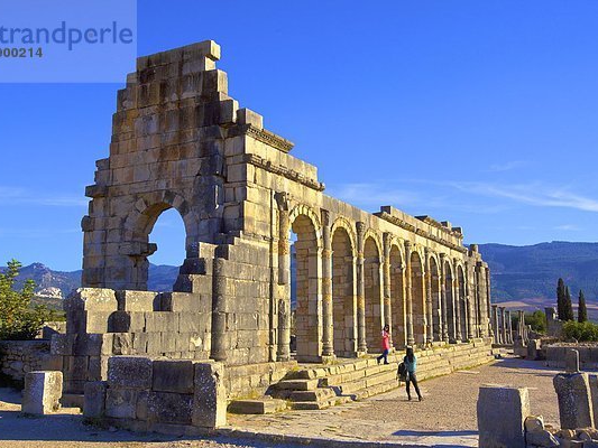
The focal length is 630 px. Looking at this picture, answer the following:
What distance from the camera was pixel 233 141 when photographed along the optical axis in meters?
14.2

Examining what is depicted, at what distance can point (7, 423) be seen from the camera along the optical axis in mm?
9128

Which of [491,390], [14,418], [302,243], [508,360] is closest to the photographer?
[491,390]

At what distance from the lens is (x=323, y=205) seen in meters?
17.5

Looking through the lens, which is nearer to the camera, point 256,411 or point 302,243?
point 256,411

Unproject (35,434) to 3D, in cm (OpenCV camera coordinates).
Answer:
(-352, 281, 841)

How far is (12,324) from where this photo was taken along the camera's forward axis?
16.8 metres

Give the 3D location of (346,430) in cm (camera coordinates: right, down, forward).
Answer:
(69, 304, 921)

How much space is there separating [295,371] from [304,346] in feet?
8.84

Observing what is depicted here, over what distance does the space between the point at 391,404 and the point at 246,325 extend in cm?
353

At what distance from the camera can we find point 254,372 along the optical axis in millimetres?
13133

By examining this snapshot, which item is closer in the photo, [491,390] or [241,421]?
[491,390]

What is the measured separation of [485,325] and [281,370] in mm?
25494

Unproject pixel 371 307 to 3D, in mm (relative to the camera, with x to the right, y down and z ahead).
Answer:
(2526, 2895, 21730)

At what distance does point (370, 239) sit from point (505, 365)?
10658mm

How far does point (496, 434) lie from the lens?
7.43m

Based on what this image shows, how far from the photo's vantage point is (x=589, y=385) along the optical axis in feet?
31.1

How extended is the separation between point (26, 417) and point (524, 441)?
23.6ft

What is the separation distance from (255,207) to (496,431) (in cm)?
802

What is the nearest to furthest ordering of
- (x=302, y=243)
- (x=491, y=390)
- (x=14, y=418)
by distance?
(x=491, y=390) < (x=14, y=418) < (x=302, y=243)

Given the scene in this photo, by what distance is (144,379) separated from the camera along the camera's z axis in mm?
8815

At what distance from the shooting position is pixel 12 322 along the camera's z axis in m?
17.0

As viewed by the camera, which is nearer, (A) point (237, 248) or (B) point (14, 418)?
(B) point (14, 418)
